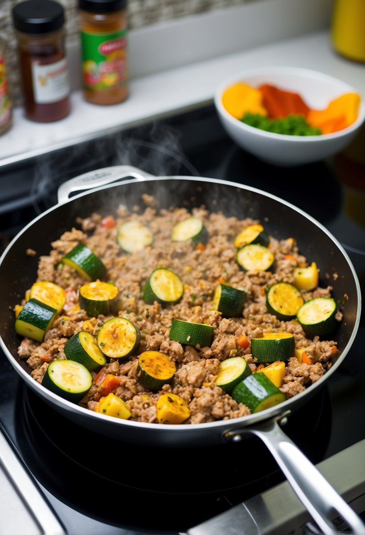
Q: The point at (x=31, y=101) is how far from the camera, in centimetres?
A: around 84.7 centimetres
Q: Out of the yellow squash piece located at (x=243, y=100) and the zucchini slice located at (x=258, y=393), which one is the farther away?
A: the yellow squash piece
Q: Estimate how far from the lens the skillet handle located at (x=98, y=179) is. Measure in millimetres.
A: around 774 millimetres
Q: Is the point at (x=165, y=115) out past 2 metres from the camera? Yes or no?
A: no
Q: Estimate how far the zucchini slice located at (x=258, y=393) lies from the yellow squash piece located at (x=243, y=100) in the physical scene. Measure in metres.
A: around 0.377 metres
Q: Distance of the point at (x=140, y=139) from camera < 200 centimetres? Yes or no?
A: yes
